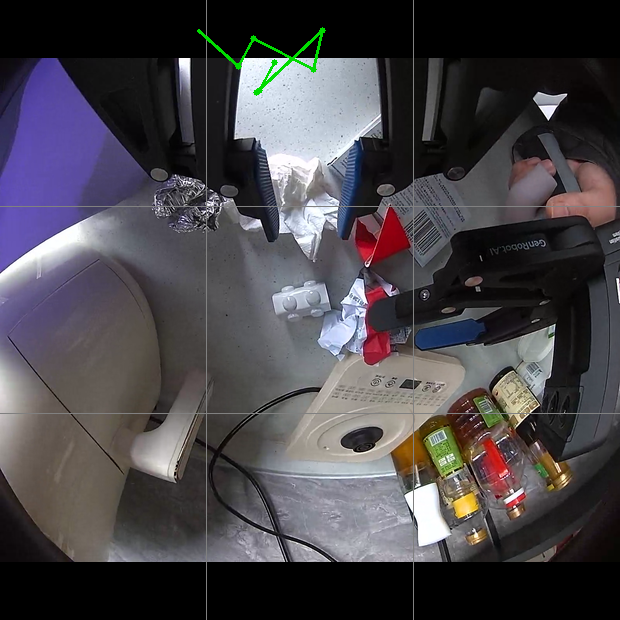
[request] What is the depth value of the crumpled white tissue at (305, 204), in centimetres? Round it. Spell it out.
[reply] Fifteen centimetres.
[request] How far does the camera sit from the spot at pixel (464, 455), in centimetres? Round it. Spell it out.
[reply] Twenty-four centimetres.
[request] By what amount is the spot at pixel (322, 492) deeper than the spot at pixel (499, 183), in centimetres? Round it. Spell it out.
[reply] Ten centimetres.
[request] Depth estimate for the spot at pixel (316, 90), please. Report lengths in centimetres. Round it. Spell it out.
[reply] Twelve centimetres.
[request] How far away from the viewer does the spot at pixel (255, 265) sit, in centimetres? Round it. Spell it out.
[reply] Eighteen centimetres.
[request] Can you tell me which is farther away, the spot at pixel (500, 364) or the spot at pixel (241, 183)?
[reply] The spot at pixel (500, 364).
